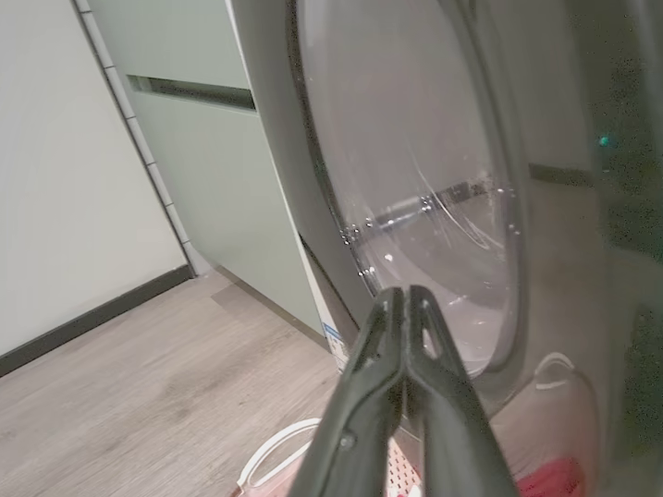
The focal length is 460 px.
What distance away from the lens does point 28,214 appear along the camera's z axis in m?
1.041

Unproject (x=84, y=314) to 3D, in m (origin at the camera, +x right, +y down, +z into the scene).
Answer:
(-0.579, 0.159, 1.155)

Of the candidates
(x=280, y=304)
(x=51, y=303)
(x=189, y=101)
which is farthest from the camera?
(x=51, y=303)

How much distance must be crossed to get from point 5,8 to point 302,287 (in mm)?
777

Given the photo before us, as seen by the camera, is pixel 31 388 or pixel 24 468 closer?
pixel 24 468

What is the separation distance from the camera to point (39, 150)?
3.364 feet

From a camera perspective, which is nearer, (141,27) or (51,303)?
(141,27)

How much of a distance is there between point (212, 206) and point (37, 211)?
0.395 m

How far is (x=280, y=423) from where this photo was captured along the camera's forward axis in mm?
775

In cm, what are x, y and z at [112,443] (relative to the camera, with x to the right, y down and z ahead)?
(-37.9, 34.3, 83.2)

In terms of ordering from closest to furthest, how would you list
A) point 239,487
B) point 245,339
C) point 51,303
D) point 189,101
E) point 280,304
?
1. point 239,487
2. point 189,101
3. point 280,304
4. point 245,339
5. point 51,303

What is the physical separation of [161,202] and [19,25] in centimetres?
43.7

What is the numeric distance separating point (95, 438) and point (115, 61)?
74.8 centimetres

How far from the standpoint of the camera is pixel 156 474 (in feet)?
2.459

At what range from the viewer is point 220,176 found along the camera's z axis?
0.835 metres

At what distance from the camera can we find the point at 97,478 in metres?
0.771

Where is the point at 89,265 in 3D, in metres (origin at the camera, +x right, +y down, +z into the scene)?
(-0.557, 0.042, 1.136)

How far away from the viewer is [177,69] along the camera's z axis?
0.776m

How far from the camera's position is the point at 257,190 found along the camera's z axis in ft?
2.397

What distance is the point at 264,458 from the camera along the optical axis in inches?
20.70

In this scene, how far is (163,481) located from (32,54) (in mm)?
850

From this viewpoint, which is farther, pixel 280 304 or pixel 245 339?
pixel 245 339

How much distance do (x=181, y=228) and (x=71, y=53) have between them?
1.440 feet
